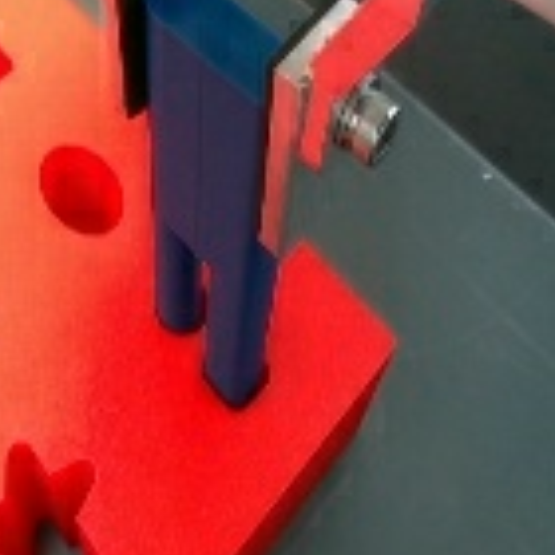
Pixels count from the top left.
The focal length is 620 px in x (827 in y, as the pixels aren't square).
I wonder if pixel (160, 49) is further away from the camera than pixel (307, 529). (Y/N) N
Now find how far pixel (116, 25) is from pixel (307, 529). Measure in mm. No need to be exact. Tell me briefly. Approximately 153mm.
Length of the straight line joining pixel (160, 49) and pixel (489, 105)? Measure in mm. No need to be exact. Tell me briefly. Close to 227mm.
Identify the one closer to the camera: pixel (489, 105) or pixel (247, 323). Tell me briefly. Pixel (247, 323) is closer.
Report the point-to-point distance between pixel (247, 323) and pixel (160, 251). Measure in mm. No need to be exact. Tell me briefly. Looks like 33mm.
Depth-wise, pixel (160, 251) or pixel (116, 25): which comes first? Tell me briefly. Should be pixel (116, 25).
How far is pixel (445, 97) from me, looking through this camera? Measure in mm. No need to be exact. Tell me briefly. 331mm.
